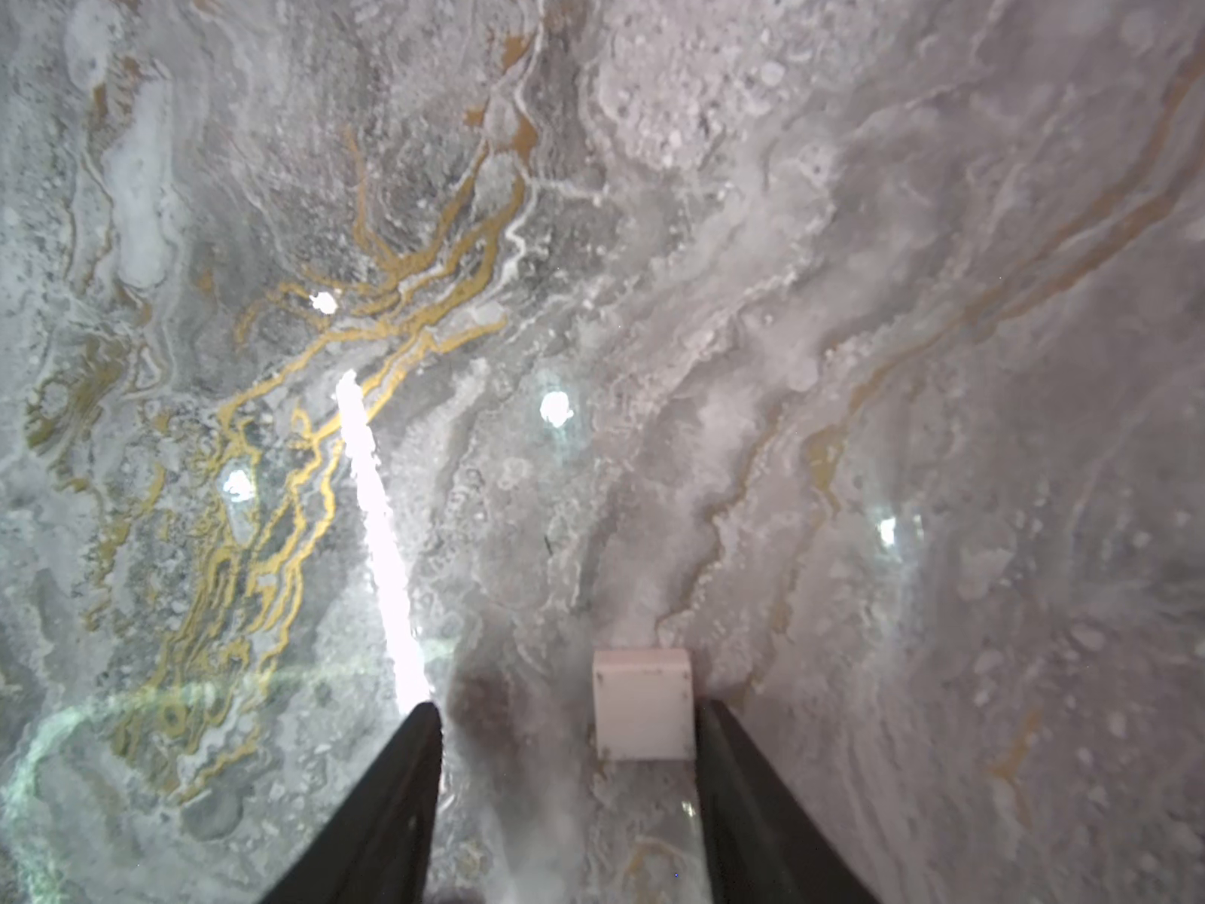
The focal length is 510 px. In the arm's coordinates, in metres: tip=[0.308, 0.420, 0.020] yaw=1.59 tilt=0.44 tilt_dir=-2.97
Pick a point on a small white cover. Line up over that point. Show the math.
Small white cover: at (639, 705)
Spot straight below the gripper: (567, 717)
Error right in the image: about 0.014 m
Error up in the image: about 0.004 m
Image right, in the arm's axes = (cos(yaw), sin(yaw)) = (cos(1.59), sin(1.59)) = (-0.019, 1.000)
Image up, in the arm's axes = (-sin(yaw), cos(yaw)) = (-1.000, -0.019)
Move = error right * image right + error up * image up = 0.014 * (-0.019, 1.000) + 0.004 * (-1.000, -0.019) = (-0.004, 0.014) m
Target = tip + move = (0.308, 0.420) + (-0.004, 0.014) = (0.304, 0.434) m
Length of the move = sqrt((-0.004)^2 + 0.014^2) = 0.015 m
Lined up before moving (within 0.02 m)? 0.015 < 0.02, so yes
